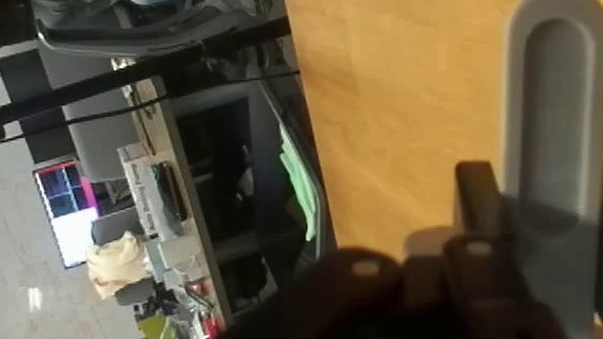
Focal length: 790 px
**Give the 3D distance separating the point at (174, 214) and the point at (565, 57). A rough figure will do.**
I'd say 9 feet.

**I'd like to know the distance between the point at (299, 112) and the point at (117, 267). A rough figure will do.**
About 6 feet, straight-line.

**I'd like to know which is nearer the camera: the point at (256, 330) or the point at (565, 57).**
The point at (256, 330) sits closer.

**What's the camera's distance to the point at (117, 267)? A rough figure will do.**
It's about 12 feet away.

